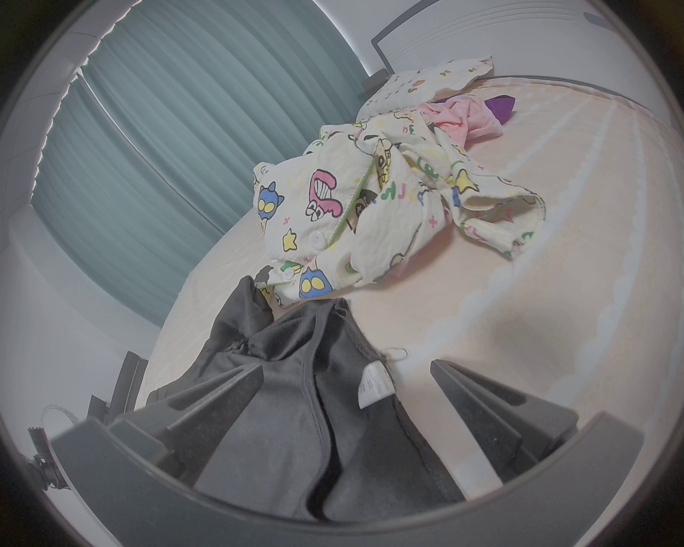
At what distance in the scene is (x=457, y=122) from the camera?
187 mm

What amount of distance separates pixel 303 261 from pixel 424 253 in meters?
0.108

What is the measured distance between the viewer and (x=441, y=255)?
140 millimetres

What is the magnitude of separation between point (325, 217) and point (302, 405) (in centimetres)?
14.8

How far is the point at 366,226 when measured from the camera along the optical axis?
116 mm

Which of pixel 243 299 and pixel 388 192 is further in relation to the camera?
pixel 243 299

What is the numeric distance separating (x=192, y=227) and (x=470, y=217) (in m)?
1.796

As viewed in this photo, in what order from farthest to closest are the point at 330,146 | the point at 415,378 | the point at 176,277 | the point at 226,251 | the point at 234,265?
the point at 176,277 → the point at 226,251 → the point at 234,265 → the point at 330,146 → the point at 415,378

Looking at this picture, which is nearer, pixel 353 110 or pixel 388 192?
pixel 388 192

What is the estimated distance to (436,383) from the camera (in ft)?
0.299

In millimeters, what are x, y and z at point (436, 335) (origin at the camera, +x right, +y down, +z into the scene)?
(62, 40, 108)

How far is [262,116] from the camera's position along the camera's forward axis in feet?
3.242

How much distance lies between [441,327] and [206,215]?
1.714 meters

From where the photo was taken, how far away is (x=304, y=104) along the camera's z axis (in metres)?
1.026

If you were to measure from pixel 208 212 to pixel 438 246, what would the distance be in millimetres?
1664

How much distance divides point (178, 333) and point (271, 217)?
576mm

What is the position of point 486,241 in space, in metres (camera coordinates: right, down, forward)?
(0.106, -0.024, 0.112)

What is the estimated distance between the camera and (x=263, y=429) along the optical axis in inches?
4.81

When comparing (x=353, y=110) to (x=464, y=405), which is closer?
(x=464, y=405)

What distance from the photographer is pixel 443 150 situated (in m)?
0.134

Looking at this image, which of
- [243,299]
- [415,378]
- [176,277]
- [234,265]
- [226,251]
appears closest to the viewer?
[415,378]

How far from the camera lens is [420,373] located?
10.0 cm

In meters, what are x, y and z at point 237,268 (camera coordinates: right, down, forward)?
(-0.264, -0.013, 0.429)
